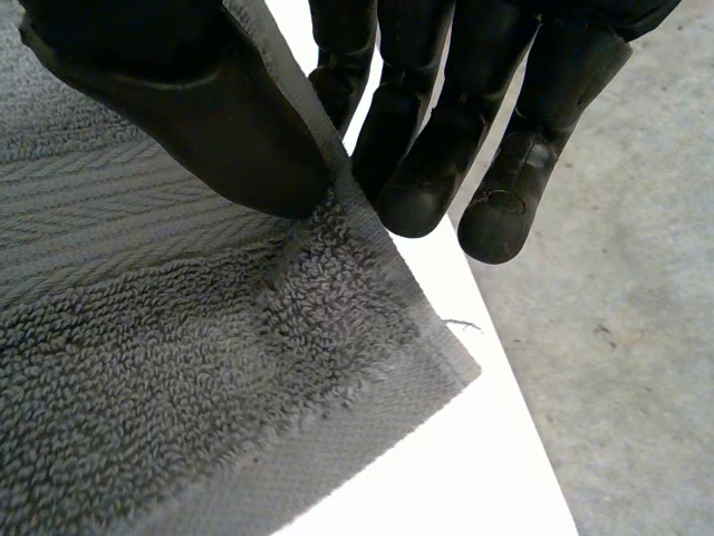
further back: the point at [449, 415] or the grey floor at [625, 279]: grey floor at [625, 279]
further back: the point at [684, 283] or the point at [572, 431]: point at [572, 431]
further back: the point at [584, 231] or the point at [444, 423]: point at [584, 231]
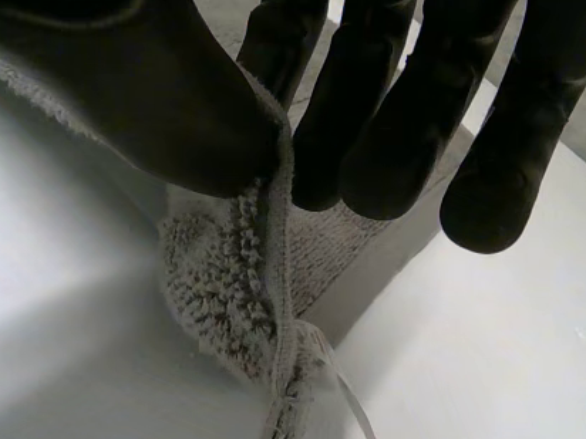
further back: the point at [188, 350] or the point at [421, 316]: point at [421, 316]
further back: the table at [539, 415] or the point at [249, 405]: table at [539, 415]
further back: the point at [440, 307] or the point at [453, 428]: point at [440, 307]
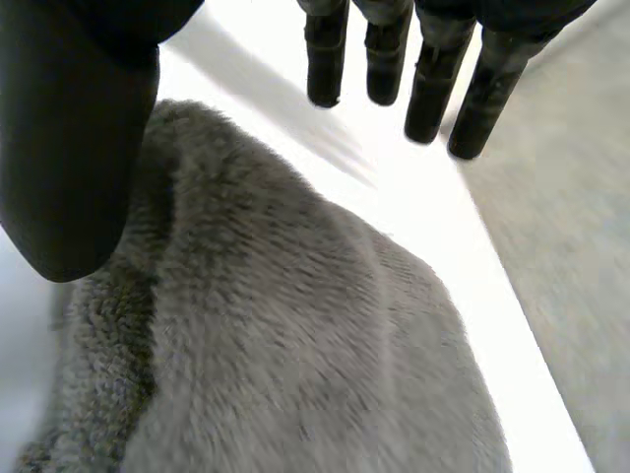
further back: the point at [441, 171] or the point at [613, 252]: point at [441, 171]
